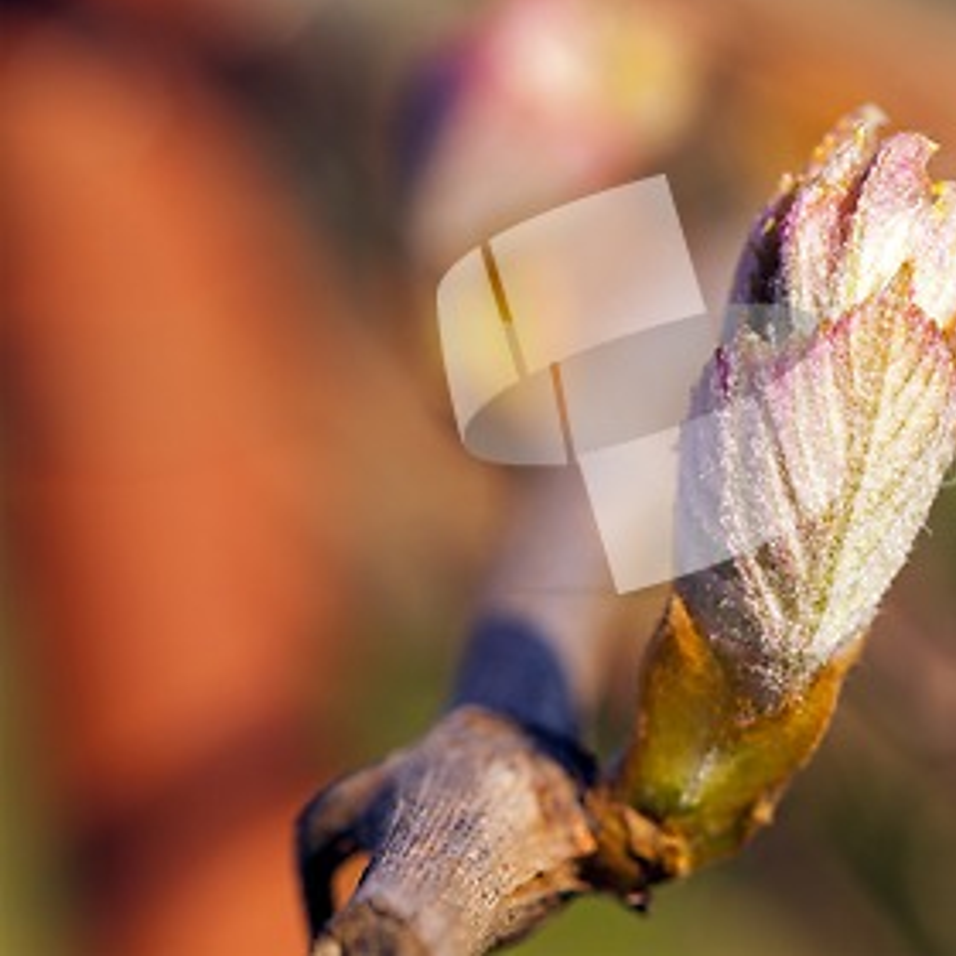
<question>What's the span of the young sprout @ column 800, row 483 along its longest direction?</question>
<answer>Roughly 2.2 cm.</answer>
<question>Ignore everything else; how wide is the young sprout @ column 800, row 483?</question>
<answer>Roughly 0.7 cm.</answer>
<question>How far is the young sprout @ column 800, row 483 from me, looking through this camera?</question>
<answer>Roughly 9.5 cm.</answer>
